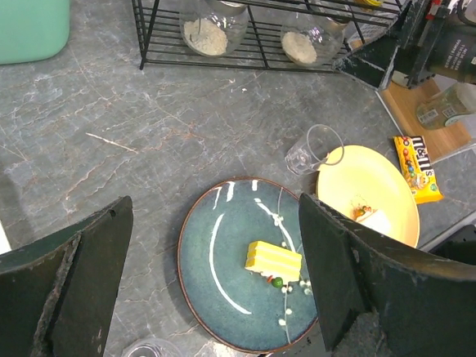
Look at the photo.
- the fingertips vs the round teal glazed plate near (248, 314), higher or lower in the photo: higher
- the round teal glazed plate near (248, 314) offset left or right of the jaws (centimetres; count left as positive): -3.8
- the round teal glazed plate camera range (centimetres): 38.7
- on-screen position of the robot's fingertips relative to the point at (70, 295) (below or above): above
